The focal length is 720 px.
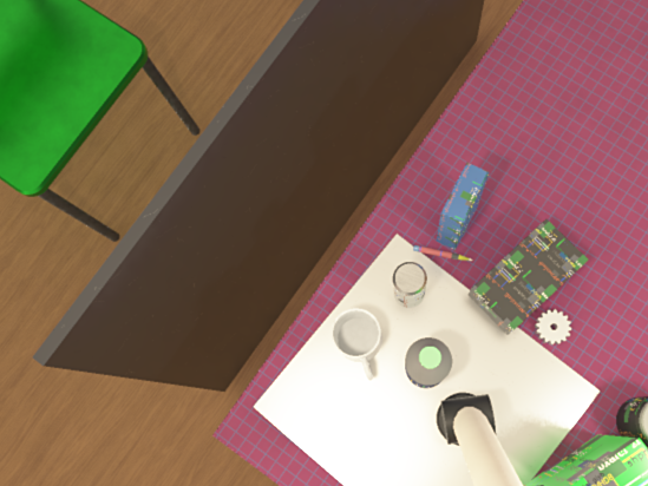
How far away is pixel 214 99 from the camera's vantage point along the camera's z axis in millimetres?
2122

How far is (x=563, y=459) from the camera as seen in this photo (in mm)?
1117

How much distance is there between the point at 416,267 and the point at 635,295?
0.394m

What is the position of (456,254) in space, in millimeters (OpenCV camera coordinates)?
(226, 19, 1218)

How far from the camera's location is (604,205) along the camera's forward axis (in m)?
1.221

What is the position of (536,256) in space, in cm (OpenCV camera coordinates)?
(34.4, 2.2, 114.8)

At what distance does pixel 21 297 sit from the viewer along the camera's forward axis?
204.1 cm

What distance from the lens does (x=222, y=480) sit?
6.100 feet

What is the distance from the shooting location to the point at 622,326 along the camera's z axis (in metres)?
1.169

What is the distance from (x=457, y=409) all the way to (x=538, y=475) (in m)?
0.218

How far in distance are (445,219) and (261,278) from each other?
615mm

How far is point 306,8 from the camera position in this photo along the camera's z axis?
3.439 feet

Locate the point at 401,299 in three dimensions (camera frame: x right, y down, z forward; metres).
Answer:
(0.125, 0.090, 1.141)

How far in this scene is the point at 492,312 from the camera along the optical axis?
45.05 inches

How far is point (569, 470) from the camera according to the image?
101.6 centimetres

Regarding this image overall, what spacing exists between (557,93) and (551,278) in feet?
1.170
